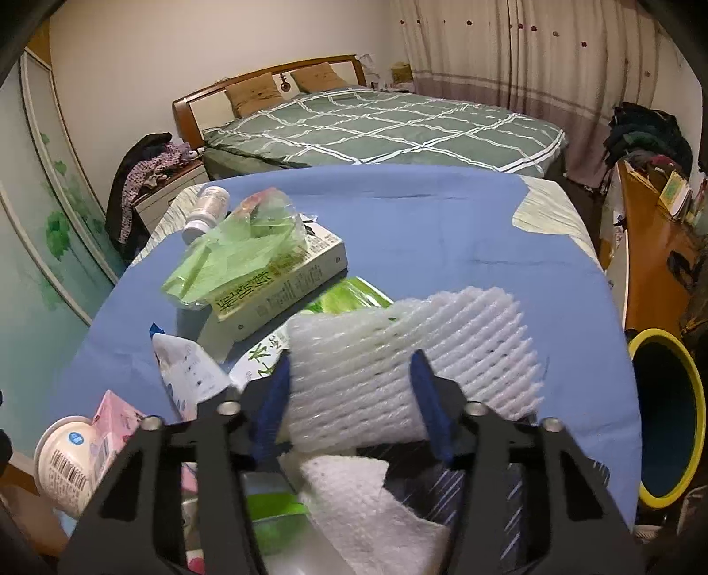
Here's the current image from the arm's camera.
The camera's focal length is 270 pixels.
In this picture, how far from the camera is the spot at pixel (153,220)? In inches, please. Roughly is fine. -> 60
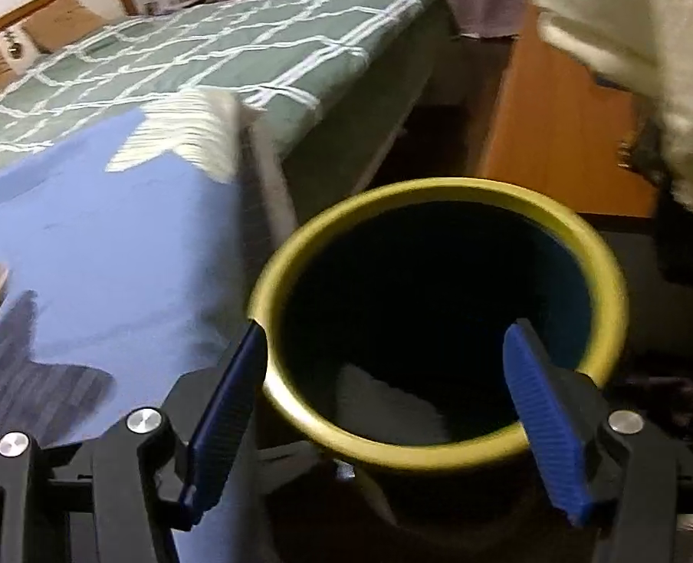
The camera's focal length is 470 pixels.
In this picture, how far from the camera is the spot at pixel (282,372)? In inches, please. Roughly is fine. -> 11
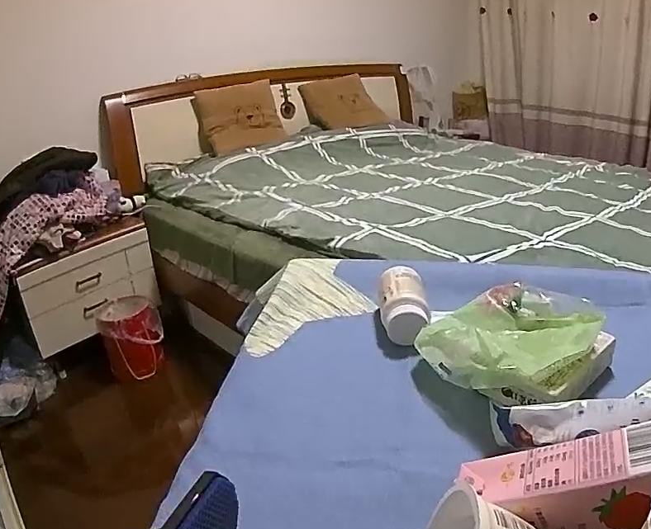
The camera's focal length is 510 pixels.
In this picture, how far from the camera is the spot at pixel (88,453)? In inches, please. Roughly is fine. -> 60
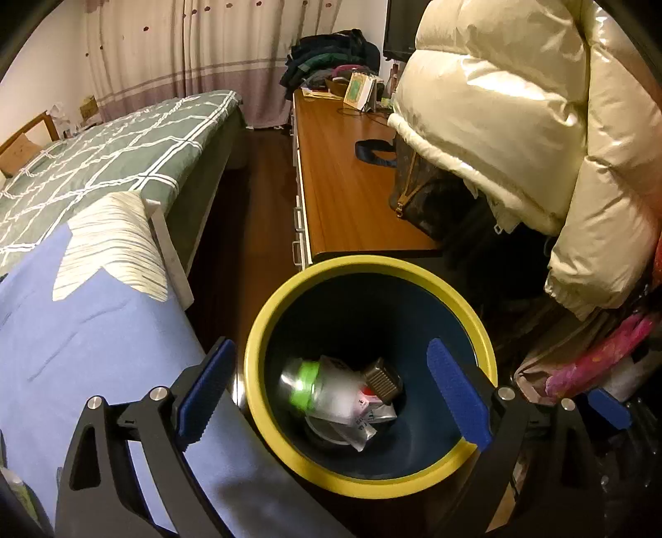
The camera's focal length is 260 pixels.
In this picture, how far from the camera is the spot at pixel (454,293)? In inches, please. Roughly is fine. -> 10
